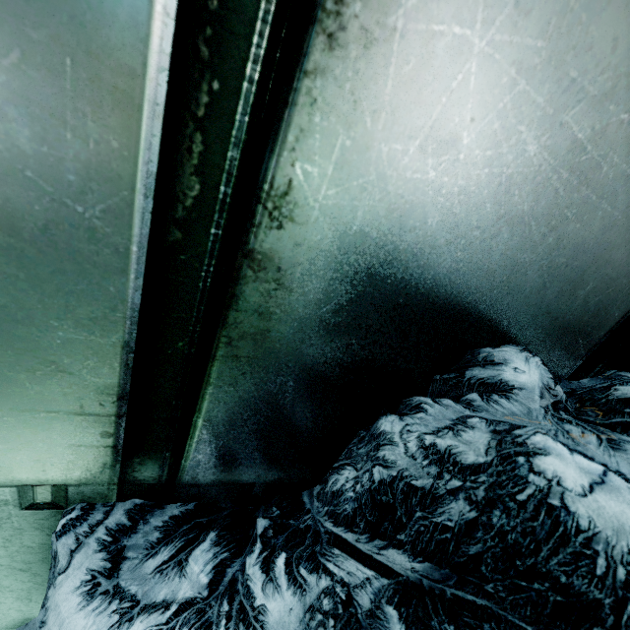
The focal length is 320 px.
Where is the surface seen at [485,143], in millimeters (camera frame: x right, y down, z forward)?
(425, -427, 784)

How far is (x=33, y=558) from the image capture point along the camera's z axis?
1.36m

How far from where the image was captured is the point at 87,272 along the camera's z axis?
0.75m

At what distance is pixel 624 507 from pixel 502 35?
0.92 metres

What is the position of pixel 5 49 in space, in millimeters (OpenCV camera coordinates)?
(-517, -443, 526)

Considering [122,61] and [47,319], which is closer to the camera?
[122,61]

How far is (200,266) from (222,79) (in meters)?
0.40

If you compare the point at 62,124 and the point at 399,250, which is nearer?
the point at 62,124

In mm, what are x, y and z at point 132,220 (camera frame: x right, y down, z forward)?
(-413, -213, 712)

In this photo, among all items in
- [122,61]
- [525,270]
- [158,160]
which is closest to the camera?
[122,61]

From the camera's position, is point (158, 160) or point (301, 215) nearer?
point (158, 160)

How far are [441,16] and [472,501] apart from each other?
103 cm

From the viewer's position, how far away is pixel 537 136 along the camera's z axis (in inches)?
31.6

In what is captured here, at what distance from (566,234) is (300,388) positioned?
39.5 inches

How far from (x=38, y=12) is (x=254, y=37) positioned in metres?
0.34

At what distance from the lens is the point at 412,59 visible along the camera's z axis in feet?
2.15

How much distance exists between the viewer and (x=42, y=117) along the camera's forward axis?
58cm

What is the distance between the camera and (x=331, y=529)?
3.80 feet

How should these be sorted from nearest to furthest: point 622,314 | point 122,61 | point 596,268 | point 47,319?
1. point 122,61
2. point 47,319
3. point 596,268
4. point 622,314

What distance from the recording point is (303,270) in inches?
34.2

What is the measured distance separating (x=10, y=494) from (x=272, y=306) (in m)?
1.17

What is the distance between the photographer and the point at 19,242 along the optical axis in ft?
2.25

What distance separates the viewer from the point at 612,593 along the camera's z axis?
1.58 ft
